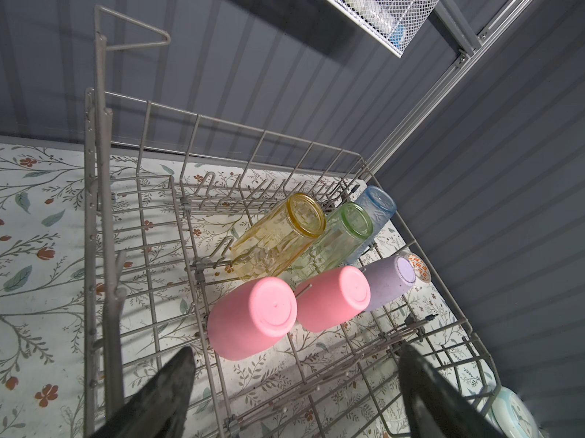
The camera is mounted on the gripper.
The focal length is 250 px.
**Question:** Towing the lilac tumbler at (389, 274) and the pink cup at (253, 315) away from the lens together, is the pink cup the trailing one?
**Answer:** yes

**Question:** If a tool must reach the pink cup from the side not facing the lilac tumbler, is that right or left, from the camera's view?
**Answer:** left

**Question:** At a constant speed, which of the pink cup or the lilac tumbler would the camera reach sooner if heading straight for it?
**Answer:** the pink cup

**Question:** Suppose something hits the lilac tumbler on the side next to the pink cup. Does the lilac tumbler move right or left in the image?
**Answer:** right

